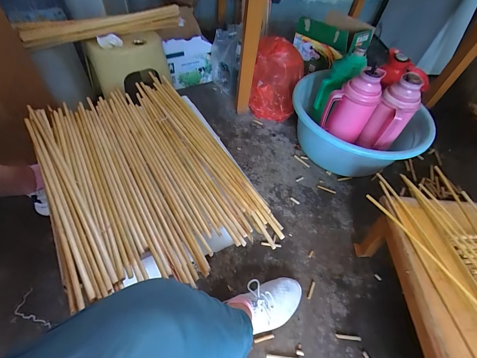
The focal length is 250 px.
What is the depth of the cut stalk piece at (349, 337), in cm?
62.4
